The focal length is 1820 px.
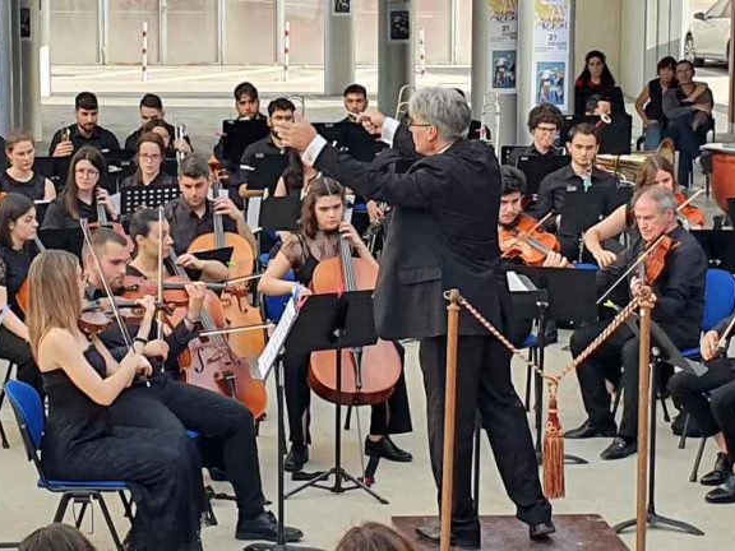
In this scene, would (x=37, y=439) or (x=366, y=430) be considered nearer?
(x=37, y=439)

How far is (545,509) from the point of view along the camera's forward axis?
7.16 metres

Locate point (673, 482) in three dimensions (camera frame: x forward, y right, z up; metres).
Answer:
(8.52, 1.43, -0.97)

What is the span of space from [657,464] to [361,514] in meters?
1.64

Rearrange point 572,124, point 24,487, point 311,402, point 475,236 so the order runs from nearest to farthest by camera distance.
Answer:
point 475,236 < point 24,487 < point 311,402 < point 572,124

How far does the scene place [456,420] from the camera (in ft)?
22.7

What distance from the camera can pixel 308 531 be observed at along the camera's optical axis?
306 inches

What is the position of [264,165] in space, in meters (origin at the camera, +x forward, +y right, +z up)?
(12.12, -0.68, 0.73)

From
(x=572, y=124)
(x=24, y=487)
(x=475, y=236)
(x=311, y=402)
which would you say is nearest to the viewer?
(x=475, y=236)

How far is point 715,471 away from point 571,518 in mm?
1276

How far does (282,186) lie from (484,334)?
4716mm

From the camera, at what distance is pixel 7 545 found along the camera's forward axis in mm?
7415

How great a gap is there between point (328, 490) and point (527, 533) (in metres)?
1.30

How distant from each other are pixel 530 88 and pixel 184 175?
6.96 meters

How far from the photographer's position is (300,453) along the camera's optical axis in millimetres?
8708

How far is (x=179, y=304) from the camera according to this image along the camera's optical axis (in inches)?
326

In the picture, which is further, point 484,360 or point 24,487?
point 24,487

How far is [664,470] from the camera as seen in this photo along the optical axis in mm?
8732

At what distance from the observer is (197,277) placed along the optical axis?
901 cm

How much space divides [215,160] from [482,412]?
22.7ft

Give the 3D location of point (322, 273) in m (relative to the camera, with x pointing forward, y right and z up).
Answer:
(8.53, -0.21, 0.01)

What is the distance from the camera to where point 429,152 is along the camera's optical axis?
6869mm

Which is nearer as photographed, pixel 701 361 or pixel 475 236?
pixel 475 236
